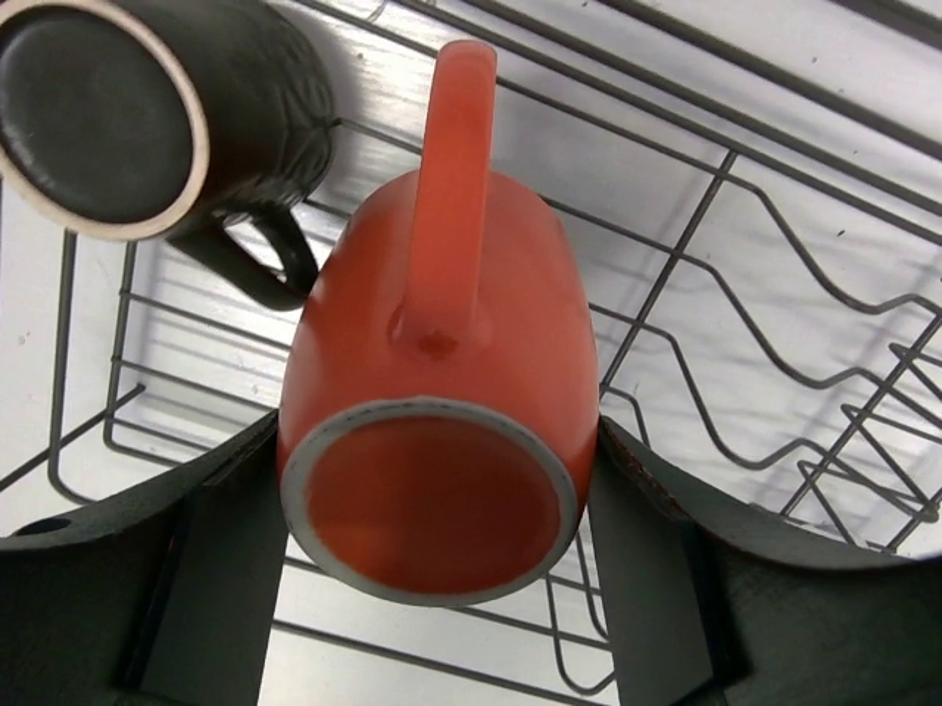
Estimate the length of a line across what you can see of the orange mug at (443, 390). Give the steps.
Physical size ≈ 11.3 cm
Edge pixels: (408, 602), (495, 78)
Apparent size = √((495 − 408)² + (602 − 78)²) = 531 px
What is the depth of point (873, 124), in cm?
21.1
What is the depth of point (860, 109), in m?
0.209
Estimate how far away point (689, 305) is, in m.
0.244
